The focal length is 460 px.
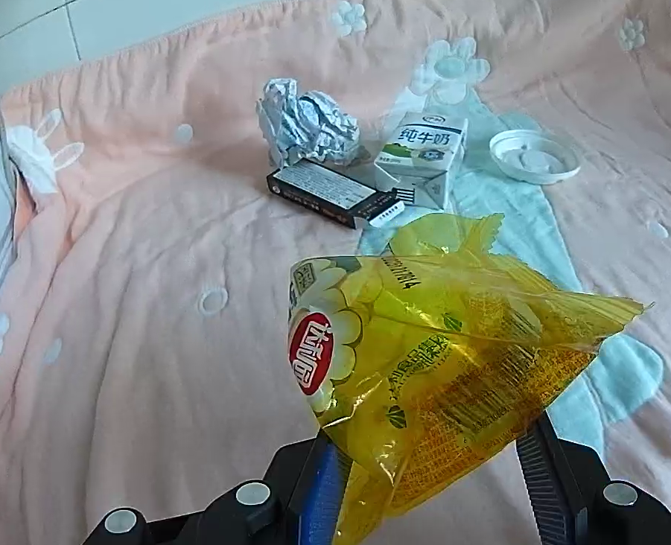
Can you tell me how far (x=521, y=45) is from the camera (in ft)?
1.569

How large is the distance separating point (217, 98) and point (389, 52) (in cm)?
19.4

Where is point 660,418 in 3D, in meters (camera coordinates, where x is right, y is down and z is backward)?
(0.195, 0.090, -0.219)

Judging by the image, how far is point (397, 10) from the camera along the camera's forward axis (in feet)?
1.492

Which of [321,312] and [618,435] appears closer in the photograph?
[321,312]

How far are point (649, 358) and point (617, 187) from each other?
0.208 meters

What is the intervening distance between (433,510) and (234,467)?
0.115 metres

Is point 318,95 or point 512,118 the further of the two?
point 512,118

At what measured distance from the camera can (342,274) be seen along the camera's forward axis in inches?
3.86

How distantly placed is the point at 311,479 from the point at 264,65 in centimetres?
46.0

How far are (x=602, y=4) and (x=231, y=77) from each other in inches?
17.88

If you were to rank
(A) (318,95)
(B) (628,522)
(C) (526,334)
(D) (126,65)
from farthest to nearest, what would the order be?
(D) (126,65)
(A) (318,95)
(C) (526,334)
(B) (628,522)

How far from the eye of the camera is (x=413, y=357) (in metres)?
0.091

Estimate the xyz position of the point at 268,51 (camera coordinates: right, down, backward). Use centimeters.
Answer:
(-8.1, -23.4, -44.9)

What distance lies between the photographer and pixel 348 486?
101 millimetres

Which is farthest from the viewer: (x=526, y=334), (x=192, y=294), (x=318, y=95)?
(x=318, y=95)

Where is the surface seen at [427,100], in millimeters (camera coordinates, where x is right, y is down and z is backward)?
(106, -213, -532)

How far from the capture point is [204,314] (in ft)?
1.096

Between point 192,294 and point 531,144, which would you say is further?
point 531,144

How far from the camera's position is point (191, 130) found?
0.487 metres

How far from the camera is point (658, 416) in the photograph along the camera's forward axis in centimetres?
22.1

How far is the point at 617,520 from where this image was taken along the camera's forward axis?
0.058 metres

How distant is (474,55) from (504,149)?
0.488 ft
